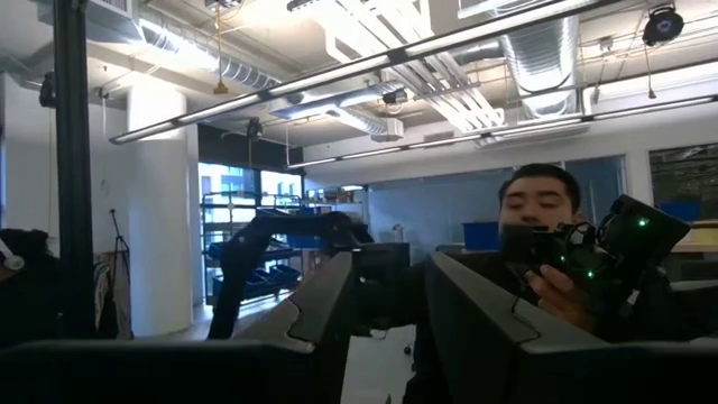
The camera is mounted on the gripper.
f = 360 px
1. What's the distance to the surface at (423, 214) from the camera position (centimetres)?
Approx. 525.0 cm
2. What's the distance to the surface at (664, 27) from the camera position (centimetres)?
Approx. 309.4 cm
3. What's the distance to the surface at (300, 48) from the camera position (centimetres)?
Approx. 356.7 cm
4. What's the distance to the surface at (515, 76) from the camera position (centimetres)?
Approx. 353.7 cm
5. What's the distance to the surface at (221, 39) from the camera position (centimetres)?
Approx. 330.0 cm
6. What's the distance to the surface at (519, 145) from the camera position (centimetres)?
Approx. 494.4 cm
